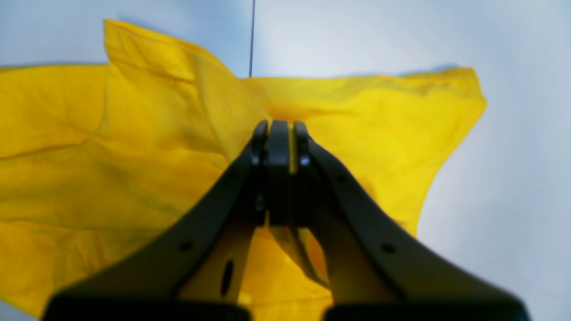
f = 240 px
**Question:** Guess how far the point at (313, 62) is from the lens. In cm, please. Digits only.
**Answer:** 17.7

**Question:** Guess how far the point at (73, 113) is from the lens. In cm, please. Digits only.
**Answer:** 17.0

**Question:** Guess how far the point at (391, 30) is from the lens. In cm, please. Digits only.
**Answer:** 17.6

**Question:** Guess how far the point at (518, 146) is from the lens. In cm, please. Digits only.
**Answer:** 17.7

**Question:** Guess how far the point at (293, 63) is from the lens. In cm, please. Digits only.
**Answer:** 17.7

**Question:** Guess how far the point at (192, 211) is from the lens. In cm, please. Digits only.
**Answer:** 7.0

